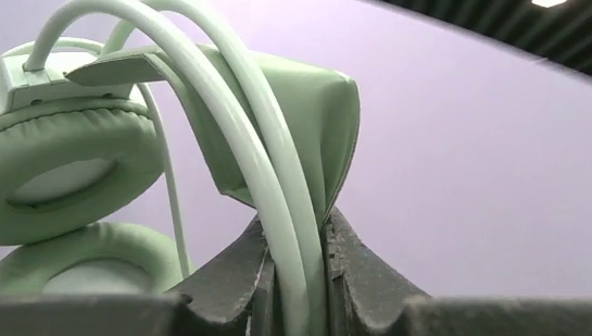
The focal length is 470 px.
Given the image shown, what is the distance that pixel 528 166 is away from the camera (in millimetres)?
659

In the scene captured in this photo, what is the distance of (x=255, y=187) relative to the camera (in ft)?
0.338

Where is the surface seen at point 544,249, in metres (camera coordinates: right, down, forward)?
(0.354, 0.116, 0.654)

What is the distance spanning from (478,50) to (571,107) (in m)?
0.157

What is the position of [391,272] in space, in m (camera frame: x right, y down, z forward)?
(0.019, 0.021, 0.094)

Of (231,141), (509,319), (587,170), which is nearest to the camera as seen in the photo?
(509,319)

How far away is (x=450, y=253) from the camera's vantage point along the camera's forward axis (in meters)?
0.663

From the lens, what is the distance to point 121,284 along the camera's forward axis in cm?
23.6

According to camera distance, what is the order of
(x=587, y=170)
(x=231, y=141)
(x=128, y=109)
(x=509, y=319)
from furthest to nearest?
(x=587, y=170), (x=128, y=109), (x=231, y=141), (x=509, y=319)

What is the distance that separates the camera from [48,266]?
0.790 feet

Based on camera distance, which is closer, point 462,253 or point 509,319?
point 509,319

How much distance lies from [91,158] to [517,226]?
1.991 feet

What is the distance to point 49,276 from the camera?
0.239m

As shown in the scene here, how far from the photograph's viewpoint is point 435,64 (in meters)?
0.676

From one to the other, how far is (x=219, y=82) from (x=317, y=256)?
0.148ft

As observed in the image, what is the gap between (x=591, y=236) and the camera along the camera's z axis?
2.132 ft

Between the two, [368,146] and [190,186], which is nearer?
[368,146]

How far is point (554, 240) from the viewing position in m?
0.653

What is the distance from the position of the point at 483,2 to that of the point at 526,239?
276.0 centimetres

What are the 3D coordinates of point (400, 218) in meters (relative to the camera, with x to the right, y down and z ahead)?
(0.150, 0.072, 0.670)

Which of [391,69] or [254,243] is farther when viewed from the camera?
[391,69]

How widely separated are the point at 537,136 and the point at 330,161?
0.634 metres

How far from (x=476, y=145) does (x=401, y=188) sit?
125 millimetres
